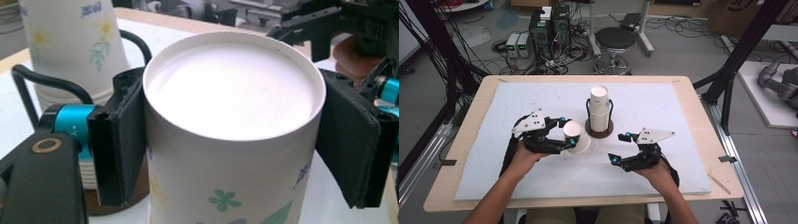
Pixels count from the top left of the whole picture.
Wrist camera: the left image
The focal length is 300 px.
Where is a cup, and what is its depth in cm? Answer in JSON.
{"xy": [234, 128], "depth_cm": 8.2}
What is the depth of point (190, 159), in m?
0.081
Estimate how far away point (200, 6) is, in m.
2.022
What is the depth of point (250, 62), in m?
0.109
